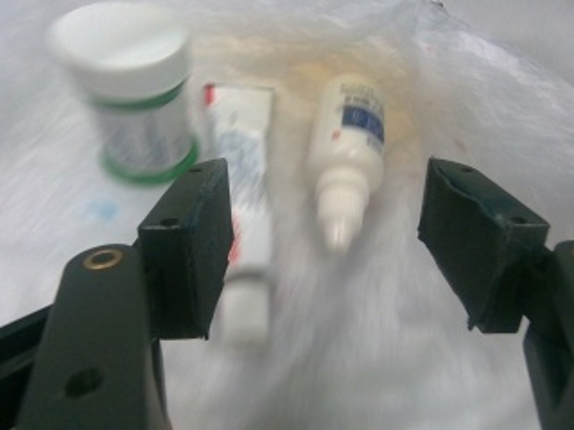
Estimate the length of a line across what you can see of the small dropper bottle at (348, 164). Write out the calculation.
True size ≈ 3.0 cm
Edges: (309, 162), (382, 166)
Size in pixels = √((382 − 309)² + (166 − 162)²) = 73 px
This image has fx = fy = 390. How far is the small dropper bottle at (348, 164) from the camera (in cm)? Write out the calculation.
Depth = focal length × true size ÷ size in pixels = 390 × 3.0 ÷ 73 = 16.0 cm
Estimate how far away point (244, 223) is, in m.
0.133
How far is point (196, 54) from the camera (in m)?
0.207
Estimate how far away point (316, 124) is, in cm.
17.4
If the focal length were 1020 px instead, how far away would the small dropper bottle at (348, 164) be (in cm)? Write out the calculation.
Depth = focal length × true size ÷ size in pixels = 1020 × 3.0 ÷ 73 = 41.9 cm
